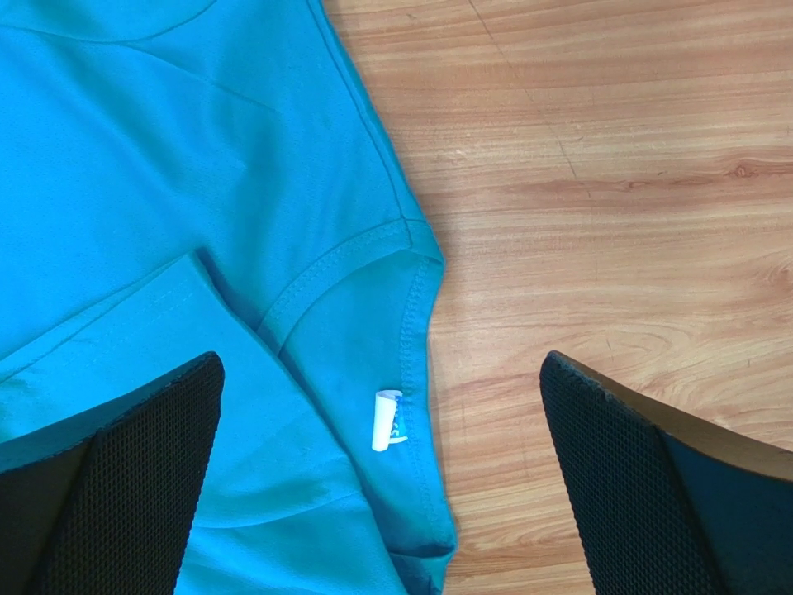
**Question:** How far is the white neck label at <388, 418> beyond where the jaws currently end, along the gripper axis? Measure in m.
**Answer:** 0.036 m

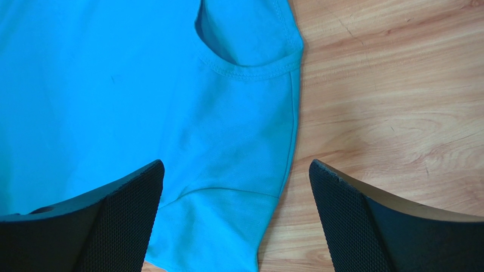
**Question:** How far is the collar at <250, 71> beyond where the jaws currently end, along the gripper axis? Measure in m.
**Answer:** 0.118 m

